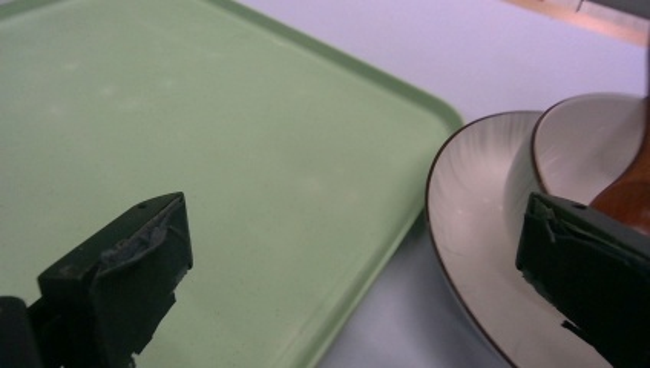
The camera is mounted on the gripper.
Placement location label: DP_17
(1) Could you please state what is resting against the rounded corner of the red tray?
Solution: The tray is green, not red.
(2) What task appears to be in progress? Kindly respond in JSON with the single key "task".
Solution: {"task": "handling tableware beside a tray"}
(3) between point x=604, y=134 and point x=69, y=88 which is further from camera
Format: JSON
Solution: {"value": "point x=69, y=88"}
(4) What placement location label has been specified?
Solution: The specified placement location label is DP_17.
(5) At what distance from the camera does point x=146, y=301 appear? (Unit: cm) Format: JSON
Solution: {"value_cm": 6.8}
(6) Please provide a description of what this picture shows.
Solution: The picture shows a green tray on a pale surface beside stacked white dishes with dark rims and a brown wooden utensil, with two dark gripper fingers in the foreground.
